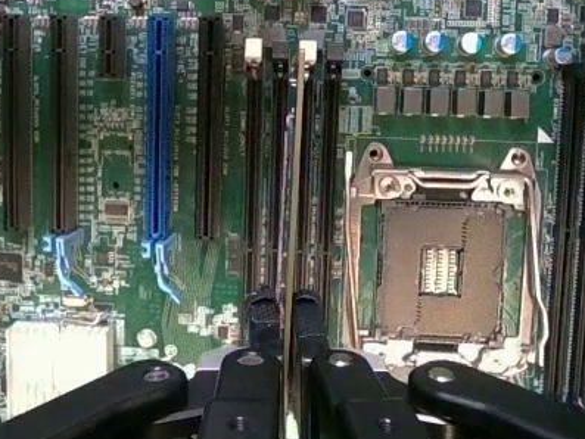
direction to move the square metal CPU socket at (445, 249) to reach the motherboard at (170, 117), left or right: left
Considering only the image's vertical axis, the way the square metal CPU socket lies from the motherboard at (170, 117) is down.
